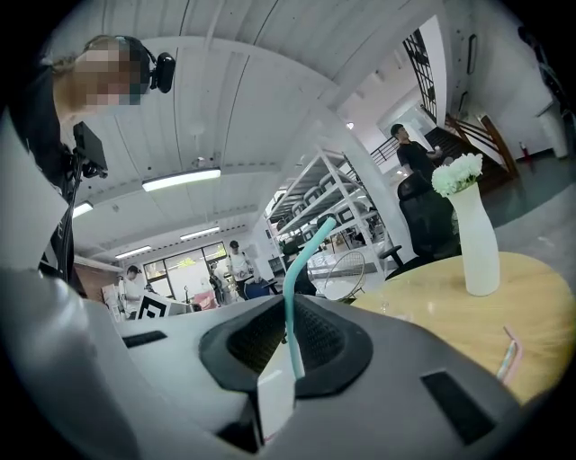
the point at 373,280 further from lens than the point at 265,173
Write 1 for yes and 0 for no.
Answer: 0
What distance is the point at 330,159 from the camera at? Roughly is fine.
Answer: 1.6 m.
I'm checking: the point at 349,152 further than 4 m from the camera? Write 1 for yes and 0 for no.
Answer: 0
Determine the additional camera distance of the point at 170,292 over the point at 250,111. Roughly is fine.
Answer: 2.3 m.
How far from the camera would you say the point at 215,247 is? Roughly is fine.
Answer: 4.9 m.
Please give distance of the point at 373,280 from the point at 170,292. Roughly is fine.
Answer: 6.1 m.
